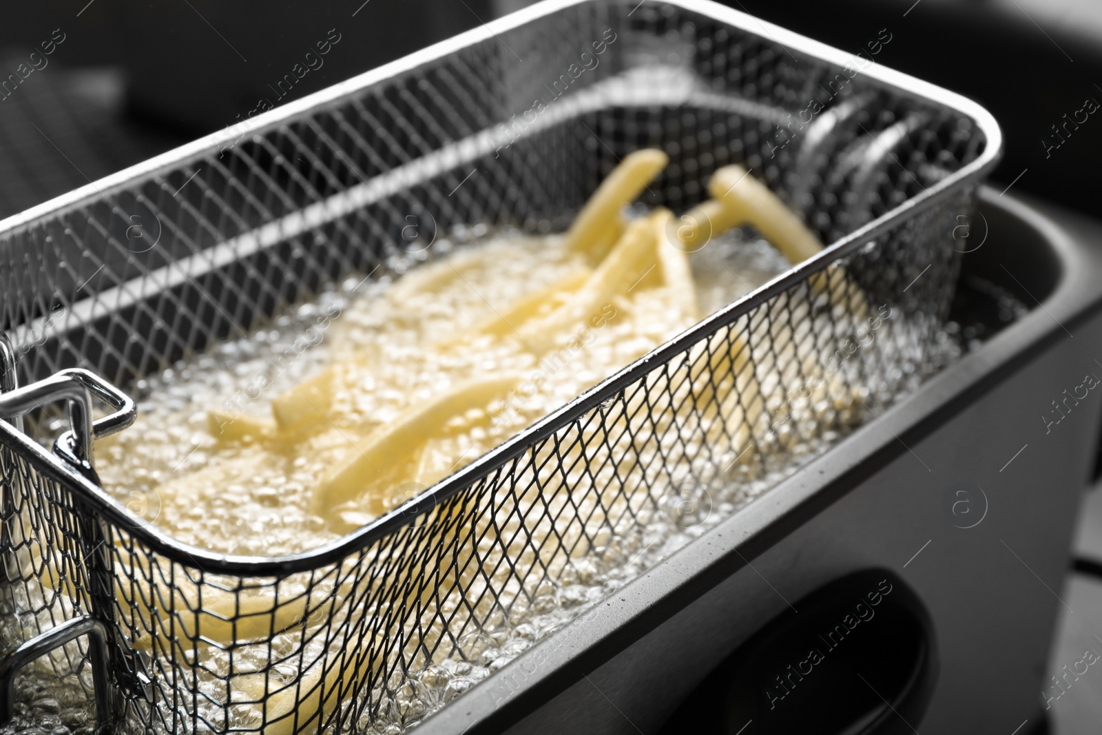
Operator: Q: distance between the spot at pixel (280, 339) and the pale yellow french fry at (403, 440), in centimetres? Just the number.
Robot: 11.2
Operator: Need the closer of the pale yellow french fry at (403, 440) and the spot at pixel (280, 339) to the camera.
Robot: pale yellow french fry at (403, 440)
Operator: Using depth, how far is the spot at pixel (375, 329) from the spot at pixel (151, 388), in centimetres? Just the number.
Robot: 7.3
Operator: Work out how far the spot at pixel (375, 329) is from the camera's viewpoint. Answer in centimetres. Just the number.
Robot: 56.4
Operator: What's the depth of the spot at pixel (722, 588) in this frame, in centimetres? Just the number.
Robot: 43.5
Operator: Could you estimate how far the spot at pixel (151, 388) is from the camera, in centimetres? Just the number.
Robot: 53.7
